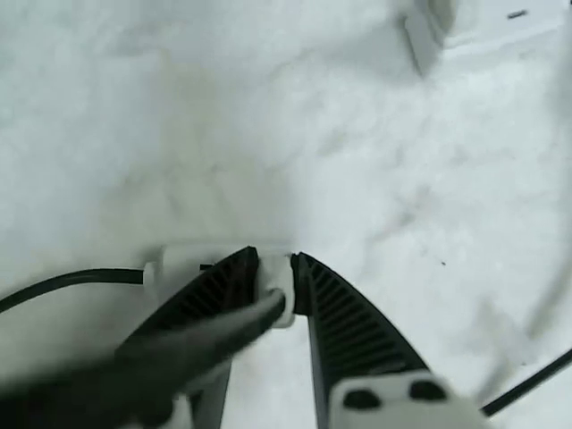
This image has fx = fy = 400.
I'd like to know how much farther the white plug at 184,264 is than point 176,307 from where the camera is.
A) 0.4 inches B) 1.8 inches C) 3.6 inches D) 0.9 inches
B) 1.8 inches
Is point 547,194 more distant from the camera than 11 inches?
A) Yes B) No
B) No
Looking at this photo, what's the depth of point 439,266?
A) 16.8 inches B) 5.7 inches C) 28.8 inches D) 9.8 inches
B) 5.7 inches
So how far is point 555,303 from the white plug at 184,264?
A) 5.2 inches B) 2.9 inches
A) 5.2 inches
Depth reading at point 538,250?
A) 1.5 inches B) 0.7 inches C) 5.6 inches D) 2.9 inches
C) 5.6 inches
